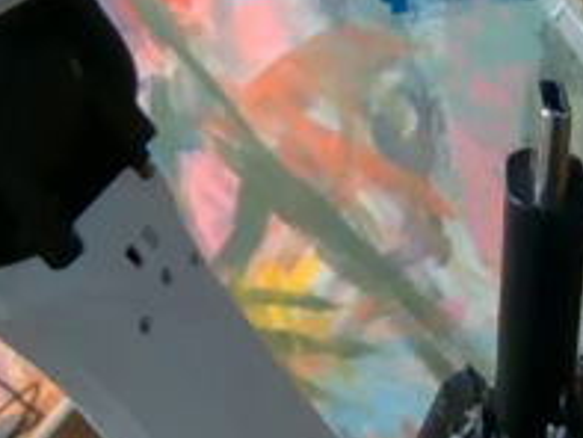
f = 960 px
Given the surface at column 267, row 196 and the surface at column 537, row 338, the farther one from the lens is the surface at column 267, row 196.
With the surface at column 146, row 362 set to zero depth, the surface at column 377, row 238 sits at 0.797 meters.
The image puts the surface at column 575, row 418 at a depth of 0.079 meters.
The real-world distance between the surface at column 267, row 196 and the surface at column 537, row 338 is approximately 1.116 meters.
A string stretched from the surface at column 377, row 238 to the surface at column 146, row 362 would measure 0.811 meters.
The scene depth at the surface at column 217, row 34 is 1.061 meters.
The surface at column 39, row 110 sits 0.322 meters from the camera.
The segment joining the surface at column 39, row 110 and the surface at column 575, row 418 has a length of 0.268 meters.
